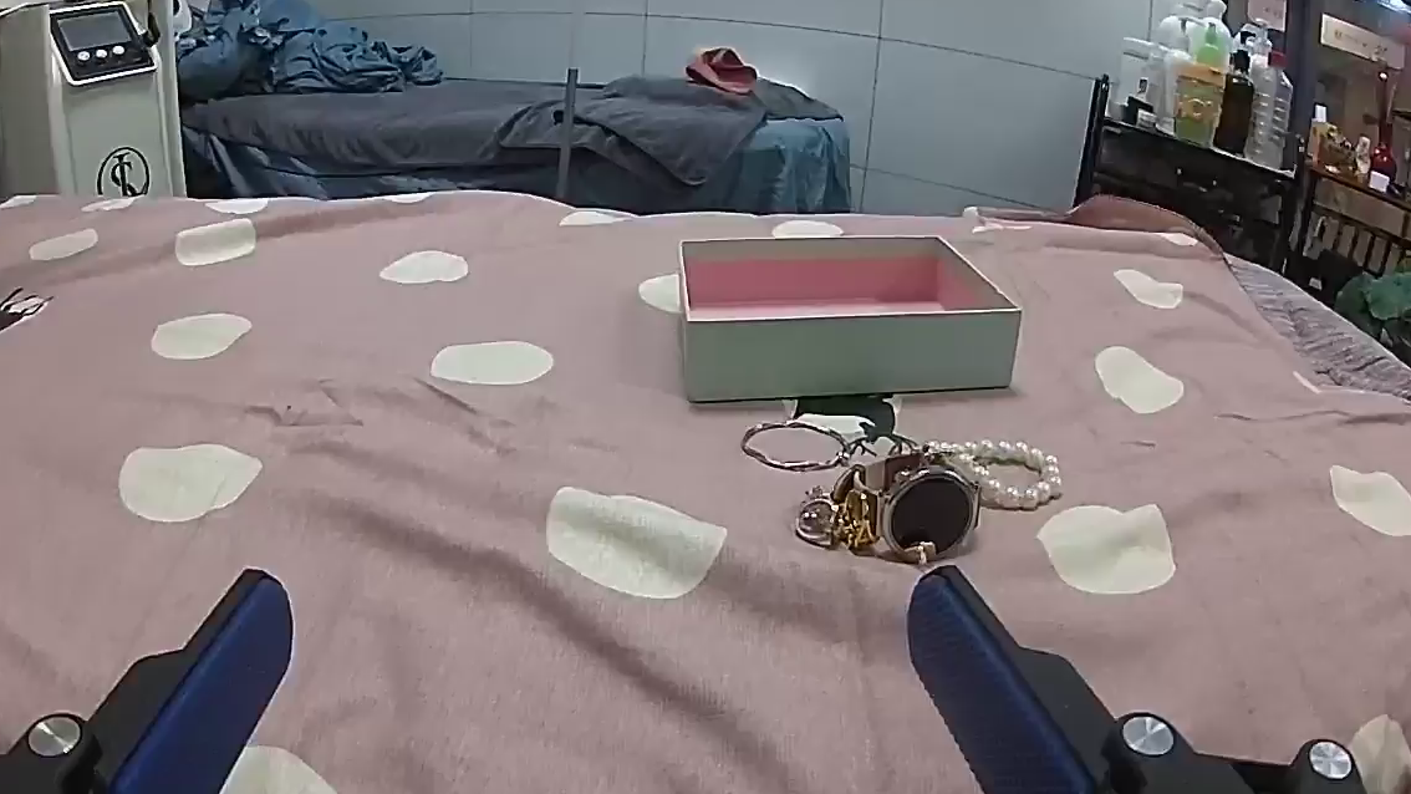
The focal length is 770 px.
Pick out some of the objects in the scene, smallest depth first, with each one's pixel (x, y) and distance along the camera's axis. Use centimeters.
pearl bracelet: [969, 461]; 31.4 cm
open rectangular box: [932, 301]; 53.5 cm

